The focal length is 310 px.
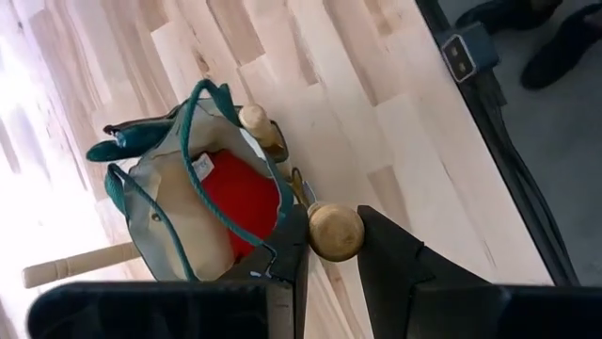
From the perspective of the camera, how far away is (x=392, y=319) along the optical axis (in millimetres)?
74

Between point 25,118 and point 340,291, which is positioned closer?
point 340,291

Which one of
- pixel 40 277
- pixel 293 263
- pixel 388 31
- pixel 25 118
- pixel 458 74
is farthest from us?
pixel 25 118

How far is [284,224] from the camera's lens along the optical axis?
0.089m

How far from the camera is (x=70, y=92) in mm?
429

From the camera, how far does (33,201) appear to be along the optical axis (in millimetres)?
438

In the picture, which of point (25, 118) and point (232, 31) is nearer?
point (232, 31)

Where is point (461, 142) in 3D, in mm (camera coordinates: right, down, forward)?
(183, -34, 349)

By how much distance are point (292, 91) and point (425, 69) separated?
16.1cm

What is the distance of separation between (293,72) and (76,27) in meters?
0.322

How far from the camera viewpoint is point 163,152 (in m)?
0.263

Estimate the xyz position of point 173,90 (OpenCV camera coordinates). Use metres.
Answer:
(-0.172, -0.108, 0.404)

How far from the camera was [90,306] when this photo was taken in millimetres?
35

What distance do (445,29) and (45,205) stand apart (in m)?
0.584

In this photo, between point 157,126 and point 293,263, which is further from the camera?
point 157,126

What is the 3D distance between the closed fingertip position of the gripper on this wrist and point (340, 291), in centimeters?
29.2

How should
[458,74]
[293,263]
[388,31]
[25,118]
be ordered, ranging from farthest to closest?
[25,118] > [388,31] > [458,74] > [293,263]

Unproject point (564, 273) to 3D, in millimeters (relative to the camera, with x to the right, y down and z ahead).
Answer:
(288, 111, 331)

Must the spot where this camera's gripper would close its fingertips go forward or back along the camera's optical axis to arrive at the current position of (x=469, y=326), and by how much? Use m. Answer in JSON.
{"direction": "back", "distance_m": 0.064}

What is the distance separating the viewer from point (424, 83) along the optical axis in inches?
14.00

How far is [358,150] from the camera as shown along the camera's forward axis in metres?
0.367

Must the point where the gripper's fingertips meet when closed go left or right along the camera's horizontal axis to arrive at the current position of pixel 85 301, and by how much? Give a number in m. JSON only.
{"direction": "left", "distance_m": 0.035}

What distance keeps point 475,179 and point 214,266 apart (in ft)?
0.994

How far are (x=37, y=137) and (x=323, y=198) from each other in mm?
423

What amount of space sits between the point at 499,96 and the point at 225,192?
0.992 ft

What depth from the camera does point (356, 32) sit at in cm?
36.7

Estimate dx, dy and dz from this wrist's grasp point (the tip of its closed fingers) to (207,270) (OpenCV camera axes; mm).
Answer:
(-105, 79, 194)
